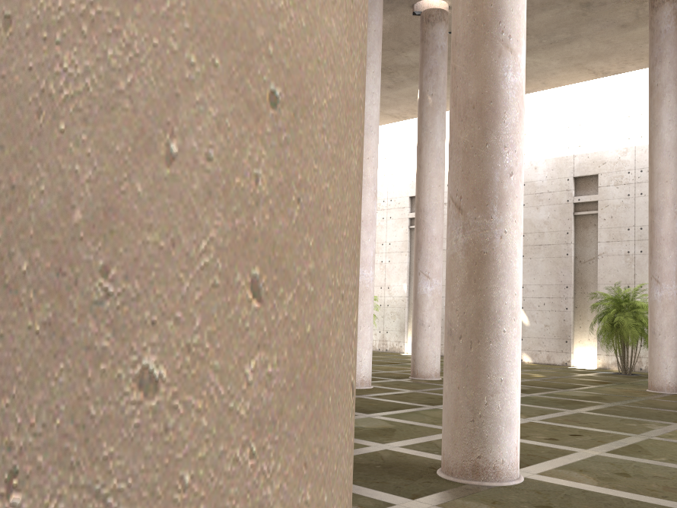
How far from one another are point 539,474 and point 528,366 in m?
18.4

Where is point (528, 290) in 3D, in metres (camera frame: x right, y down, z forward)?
(7.68, 1.49, 27.21)

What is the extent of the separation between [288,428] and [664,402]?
15541 millimetres

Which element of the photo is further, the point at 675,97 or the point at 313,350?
the point at 675,97

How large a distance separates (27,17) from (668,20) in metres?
19.6

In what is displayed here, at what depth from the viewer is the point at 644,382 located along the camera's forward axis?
64.5ft

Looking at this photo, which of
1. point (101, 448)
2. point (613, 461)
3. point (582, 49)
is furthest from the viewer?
point (582, 49)

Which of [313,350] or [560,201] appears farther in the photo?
[560,201]

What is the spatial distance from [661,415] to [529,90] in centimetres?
1652

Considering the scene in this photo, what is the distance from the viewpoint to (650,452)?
857 cm

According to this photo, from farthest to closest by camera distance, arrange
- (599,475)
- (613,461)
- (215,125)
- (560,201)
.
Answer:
1. (560,201)
2. (613,461)
3. (599,475)
4. (215,125)

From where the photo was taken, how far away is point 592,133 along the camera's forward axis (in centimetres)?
2600

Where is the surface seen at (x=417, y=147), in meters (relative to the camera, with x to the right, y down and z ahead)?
(2.22, -2.98, 18.89)

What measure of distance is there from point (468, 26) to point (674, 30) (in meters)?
12.9

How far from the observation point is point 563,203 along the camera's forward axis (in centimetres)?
2654

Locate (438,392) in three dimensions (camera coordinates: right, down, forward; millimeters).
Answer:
(2215, 3074, 14861)

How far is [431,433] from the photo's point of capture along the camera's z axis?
946 cm

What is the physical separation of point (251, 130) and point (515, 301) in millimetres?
6298

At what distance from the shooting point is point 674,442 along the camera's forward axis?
938cm

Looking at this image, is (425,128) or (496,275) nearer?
(496,275)

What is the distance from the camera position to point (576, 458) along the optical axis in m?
8.02

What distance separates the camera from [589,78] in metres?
24.5

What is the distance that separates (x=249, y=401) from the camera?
0.87 m
